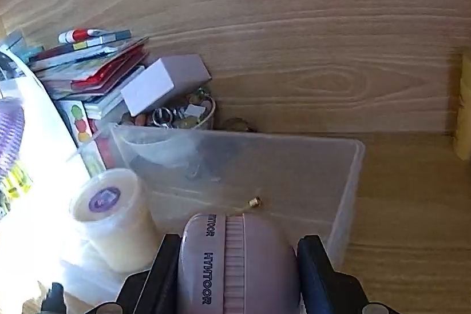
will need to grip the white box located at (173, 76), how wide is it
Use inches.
I'd put it at 1.6 inches.

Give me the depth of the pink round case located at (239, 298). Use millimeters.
88 millimeters or so.

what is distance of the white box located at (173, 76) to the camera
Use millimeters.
340 millimeters.

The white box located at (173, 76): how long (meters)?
My estimate is 0.096 meters.

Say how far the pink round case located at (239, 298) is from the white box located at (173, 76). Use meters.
About 0.286 meters, straight-line.

